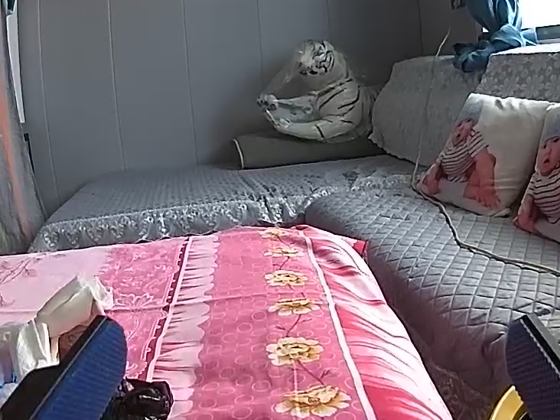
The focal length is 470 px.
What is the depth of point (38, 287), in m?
0.57
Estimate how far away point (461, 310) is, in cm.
72.2
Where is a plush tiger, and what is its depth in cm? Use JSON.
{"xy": [316, 96], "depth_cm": 232.1}
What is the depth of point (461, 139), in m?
1.42
